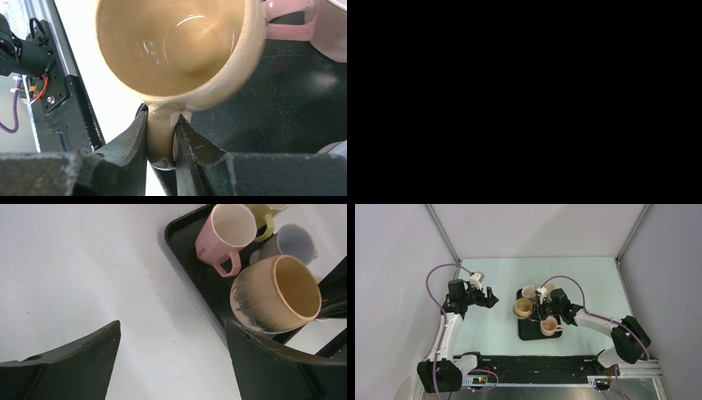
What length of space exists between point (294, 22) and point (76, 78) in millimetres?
349

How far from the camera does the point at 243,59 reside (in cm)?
9.8

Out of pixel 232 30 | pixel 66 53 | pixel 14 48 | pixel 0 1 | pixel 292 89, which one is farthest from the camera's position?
pixel 0 1

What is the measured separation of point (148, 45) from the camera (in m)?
0.149

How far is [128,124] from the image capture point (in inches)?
12.22

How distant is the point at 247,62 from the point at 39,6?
0.526m

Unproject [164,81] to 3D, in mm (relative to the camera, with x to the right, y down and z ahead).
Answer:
(-6, -11, 141)

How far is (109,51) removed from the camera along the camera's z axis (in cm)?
12.1

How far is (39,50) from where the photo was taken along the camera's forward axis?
0.371 metres

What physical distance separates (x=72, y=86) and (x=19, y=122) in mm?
168

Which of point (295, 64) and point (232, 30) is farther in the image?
point (295, 64)

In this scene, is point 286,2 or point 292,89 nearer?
point 286,2

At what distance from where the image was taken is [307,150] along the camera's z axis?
21.6cm

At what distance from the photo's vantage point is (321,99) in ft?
0.711

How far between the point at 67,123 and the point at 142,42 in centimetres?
28.5

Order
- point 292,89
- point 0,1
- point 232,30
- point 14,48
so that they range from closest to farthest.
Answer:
point 232,30 → point 292,89 → point 14,48 → point 0,1

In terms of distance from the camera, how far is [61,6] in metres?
0.426

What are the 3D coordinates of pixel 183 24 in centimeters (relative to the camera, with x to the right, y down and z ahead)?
(0.7, -5.3, 15.1)

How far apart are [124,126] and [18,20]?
1.369ft

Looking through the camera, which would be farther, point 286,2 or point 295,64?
point 295,64

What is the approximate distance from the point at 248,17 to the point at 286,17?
182mm

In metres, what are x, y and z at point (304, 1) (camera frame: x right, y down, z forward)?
(0.089, -0.066, 0.146)

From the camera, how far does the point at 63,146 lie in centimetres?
35.6
